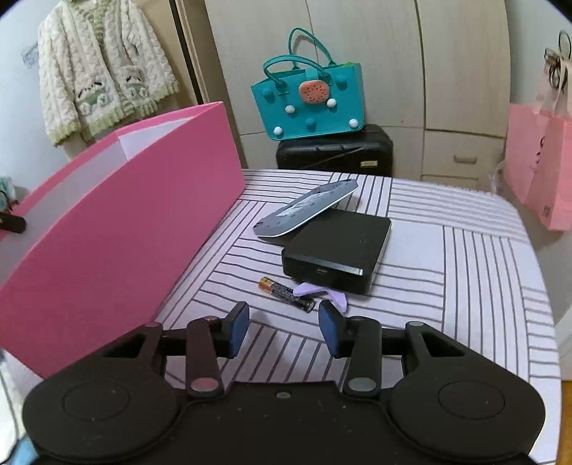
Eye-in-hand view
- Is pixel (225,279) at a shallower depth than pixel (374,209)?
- yes
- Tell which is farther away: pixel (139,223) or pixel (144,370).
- That's pixel (139,223).
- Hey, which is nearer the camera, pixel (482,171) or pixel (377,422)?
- Pixel (377,422) is nearer the lens.
